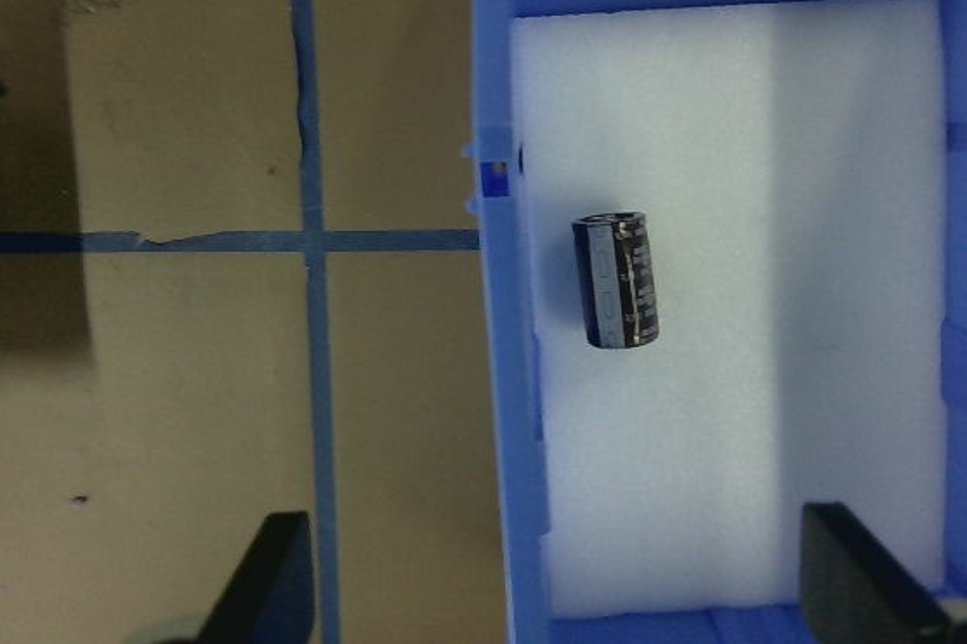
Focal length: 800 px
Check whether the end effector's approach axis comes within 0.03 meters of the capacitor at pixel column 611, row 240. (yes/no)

no

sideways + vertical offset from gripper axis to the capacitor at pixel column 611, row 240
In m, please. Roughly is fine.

right by 0.04; up by 0.04

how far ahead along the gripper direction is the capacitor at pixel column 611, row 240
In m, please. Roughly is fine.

0.19

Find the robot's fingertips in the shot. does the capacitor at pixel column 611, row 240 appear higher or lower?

higher

